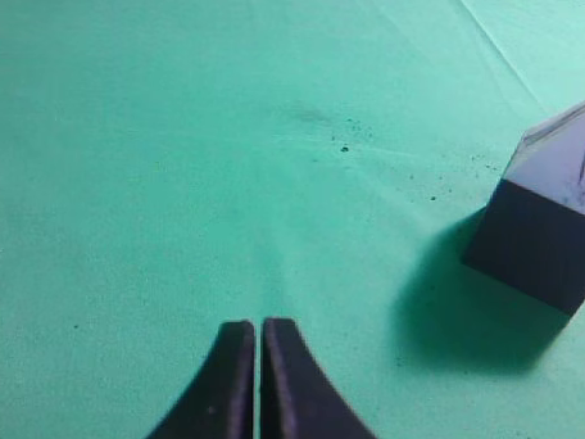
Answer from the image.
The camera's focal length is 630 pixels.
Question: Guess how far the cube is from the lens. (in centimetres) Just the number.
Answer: 32.7

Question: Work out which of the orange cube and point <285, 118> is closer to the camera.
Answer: Orange cube not visible.

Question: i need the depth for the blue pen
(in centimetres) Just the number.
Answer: Not in this picture.

